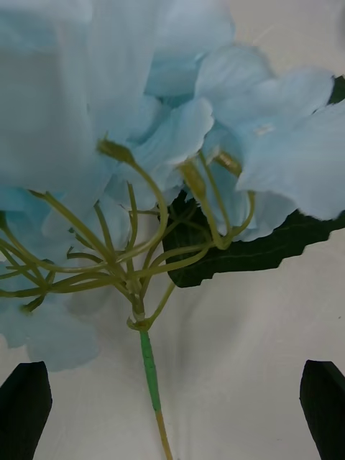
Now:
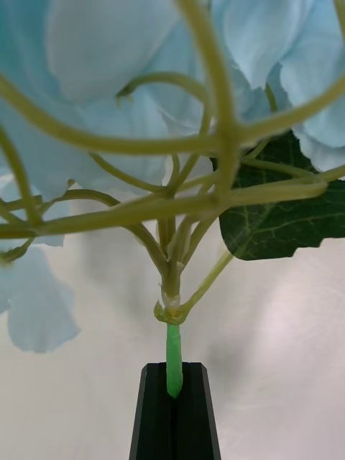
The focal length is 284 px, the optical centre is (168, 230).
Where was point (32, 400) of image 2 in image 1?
out of view
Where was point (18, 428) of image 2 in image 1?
out of view
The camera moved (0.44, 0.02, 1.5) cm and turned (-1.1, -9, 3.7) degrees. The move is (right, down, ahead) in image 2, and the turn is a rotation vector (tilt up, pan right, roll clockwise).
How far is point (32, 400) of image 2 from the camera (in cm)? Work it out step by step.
Match in image 1: out of view, so can't triangulate
Estimated depth ≈ 16.0 cm
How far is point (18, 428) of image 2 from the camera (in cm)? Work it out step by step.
Match in image 1: out of view, so can't triangulate
Estimated depth ≈ 16.8 cm
